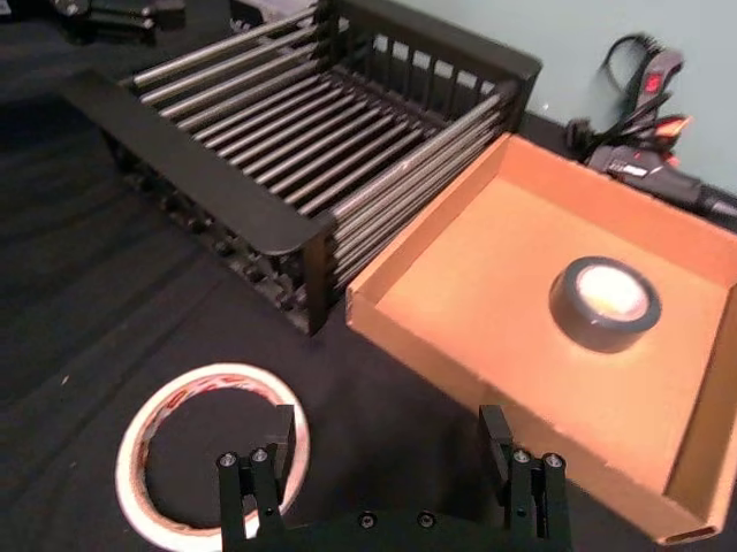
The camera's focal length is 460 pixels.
Taking the surface at (303, 389) as the closer one, how much farther is the surface at (19, 84)? Give it in centimeters. Round it.
Answer:
Estimated 19 cm.
What is the direct line distance between the surface at (701, 258) and the surface at (523, 282)? Give it in centimeters. Round it.
Answer:
It comes to 13 cm.
how far away is the surface at (716, 332) from the camera in this shot
Give it in centimeters. Round it.
Answer:
Close to 30 cm.
Quick one: depth of the surface at (523, 282)? Give it in centimeters. Round it.
Answer:
Maybe 31 cm.
Work out how far the surface at (716, 332) is from the surface at (303, 389). Give it in centimeters. Round it.
Answer:
They're about 27 cm apart.
From where this photo was taken, how far away is the surface at (671, 220)? Give it in centimeters. Round it.
Answer:
About 32 cm.
